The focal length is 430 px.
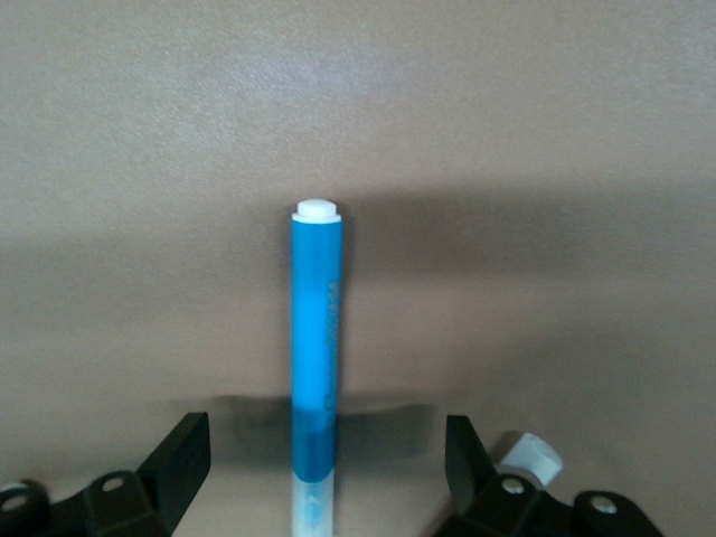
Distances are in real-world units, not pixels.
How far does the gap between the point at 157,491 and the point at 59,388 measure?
79 mm

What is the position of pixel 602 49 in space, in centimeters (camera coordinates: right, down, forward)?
(7.2, -6.6, 12.8)

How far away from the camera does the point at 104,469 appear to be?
17.0cm

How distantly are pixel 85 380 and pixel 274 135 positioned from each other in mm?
116

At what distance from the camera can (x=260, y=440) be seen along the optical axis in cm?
16.4

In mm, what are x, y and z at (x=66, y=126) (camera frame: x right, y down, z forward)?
(-96, -47, 140)

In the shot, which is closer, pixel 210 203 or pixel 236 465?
pixel 210 203

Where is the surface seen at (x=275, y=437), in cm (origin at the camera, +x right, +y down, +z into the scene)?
(-3.2, 6.3, 16.3)

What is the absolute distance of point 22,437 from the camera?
16.8 cm

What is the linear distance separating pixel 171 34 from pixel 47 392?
0.137 m

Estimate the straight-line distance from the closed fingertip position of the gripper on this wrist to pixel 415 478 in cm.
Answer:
3.7

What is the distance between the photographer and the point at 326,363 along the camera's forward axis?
145 millimetres

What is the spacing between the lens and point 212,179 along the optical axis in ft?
0.466

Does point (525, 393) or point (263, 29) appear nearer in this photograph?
point (263, 29)

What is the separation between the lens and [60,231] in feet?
0.486

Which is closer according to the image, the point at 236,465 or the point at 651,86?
the point at 651,86

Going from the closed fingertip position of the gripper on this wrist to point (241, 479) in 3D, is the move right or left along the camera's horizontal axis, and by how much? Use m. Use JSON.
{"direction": "left", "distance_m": 0.036}

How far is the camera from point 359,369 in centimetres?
15.5

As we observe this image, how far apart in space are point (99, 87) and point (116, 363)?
0.095 m

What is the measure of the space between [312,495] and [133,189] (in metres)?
0.125

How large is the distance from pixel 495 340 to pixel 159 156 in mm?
129

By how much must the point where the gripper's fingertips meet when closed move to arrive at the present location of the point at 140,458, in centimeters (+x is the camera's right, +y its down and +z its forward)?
(-7.5, 1.4, 0.4)

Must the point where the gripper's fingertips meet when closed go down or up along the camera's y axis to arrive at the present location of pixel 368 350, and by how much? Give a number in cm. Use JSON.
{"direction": "up", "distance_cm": 3.1}

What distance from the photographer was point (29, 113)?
14.0 cm

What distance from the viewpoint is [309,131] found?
137 mm
